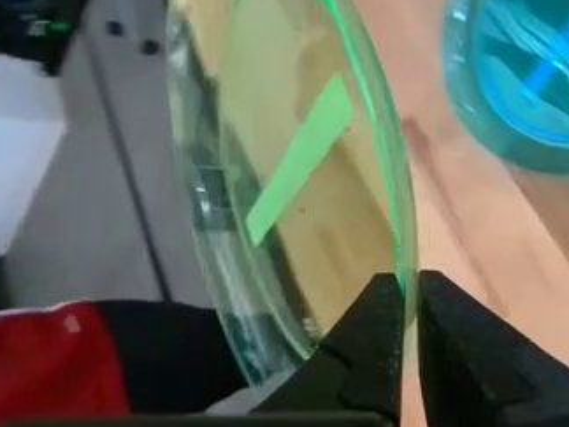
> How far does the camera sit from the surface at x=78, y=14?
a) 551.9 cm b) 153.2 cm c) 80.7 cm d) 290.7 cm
c) 80.7 cm
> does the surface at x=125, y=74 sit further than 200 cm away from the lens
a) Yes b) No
a) Yes
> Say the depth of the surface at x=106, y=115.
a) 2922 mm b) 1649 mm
a) 2922 mm
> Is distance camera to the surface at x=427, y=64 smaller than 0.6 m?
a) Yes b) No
a) Yes
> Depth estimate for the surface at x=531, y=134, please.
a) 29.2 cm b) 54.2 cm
a) 29.2 cm
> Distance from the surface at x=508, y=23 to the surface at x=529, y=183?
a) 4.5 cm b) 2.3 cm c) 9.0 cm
c) 9.0 cm
